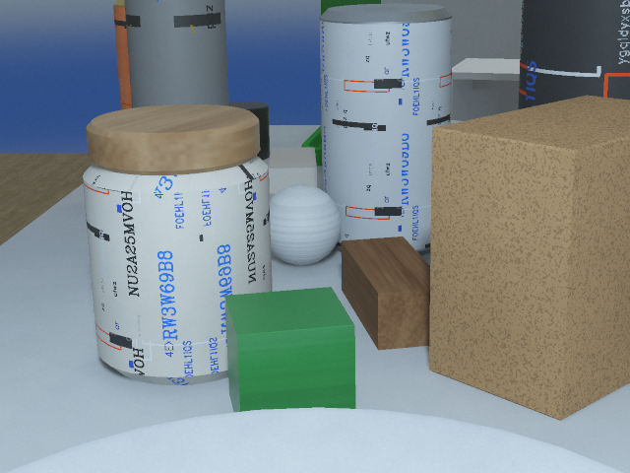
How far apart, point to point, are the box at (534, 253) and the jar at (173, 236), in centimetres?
12.3 centimetres
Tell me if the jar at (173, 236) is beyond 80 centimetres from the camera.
no
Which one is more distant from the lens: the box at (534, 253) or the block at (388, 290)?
the block
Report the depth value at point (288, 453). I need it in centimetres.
30.0 centimetres
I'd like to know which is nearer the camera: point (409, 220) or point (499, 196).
point (499, 196)
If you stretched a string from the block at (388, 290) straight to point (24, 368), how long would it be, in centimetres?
14.5 centimetres
